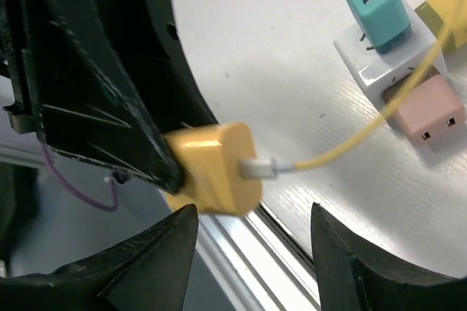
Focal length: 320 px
If fog creeps into the image from the bottom edge, which of the teal USB charger or the white cube socket is swallowed first?
The white cube socket.
Of two statements, 'the white cube socket is left of the centre' and 'the white cube socket is right of the centre', which is true, the second or the first?
The second.
Moving your eyes upward from the bottom of the picture, which do you hit first: the white cube socket or the yellow plug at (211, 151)?
The yellow plug.
Trimming the image from the bottom edge upward, which of the yellow plug or the teal USB charger stays visible longer?
The teal USB charger.
For an observer way out past the white cube socket and the yellow plug, facing the camera, which would be the background object, the white cube socket or the yellow plug?
The yellow plug.
Starting above the white cube socket, does the gripper need to move left in the image to reach the yellow plug?
Yes.
